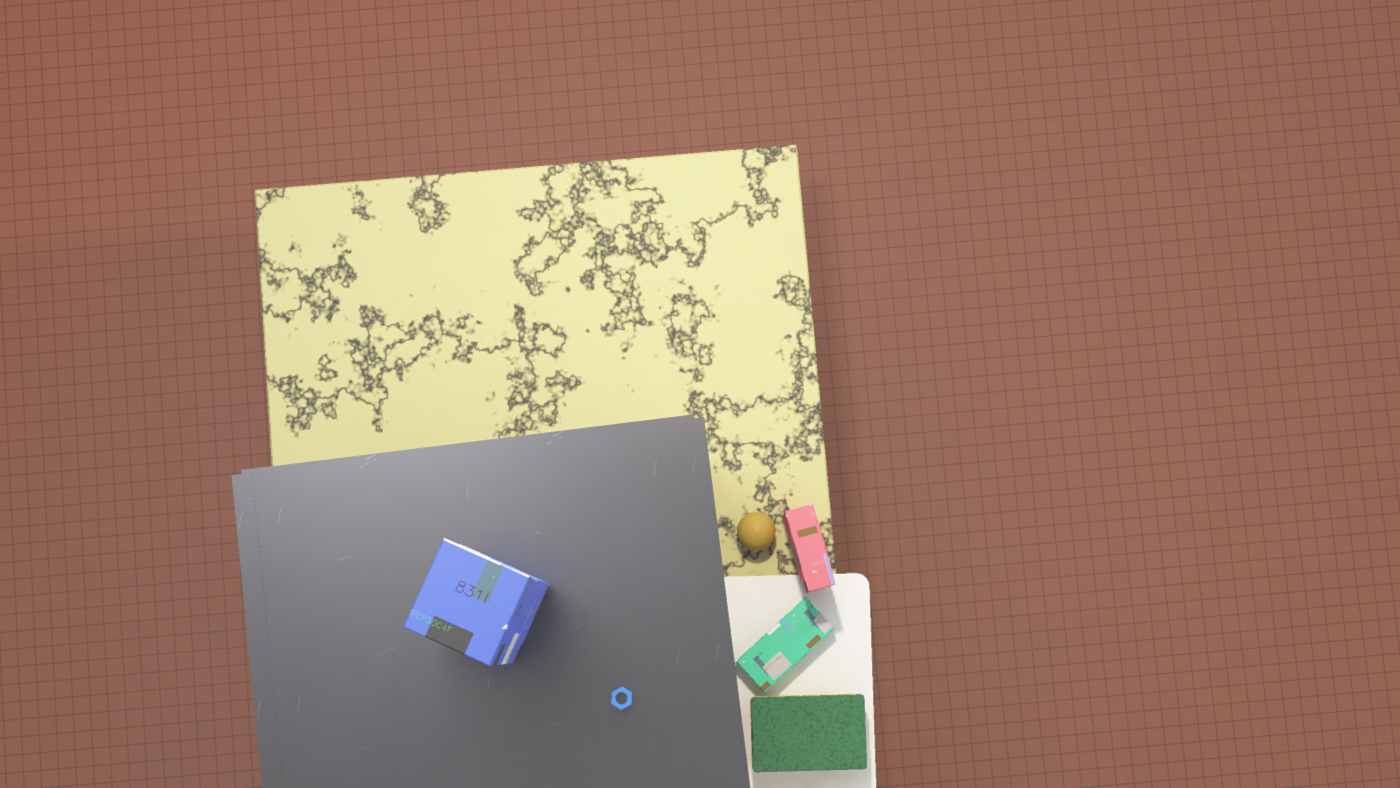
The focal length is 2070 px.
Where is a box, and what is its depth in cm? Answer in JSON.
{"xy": [785, 644], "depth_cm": 209.6}
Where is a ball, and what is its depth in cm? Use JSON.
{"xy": [756, 531], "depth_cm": 209.1}
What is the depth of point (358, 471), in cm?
173.1
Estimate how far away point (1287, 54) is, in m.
3.056
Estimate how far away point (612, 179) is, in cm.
217.4
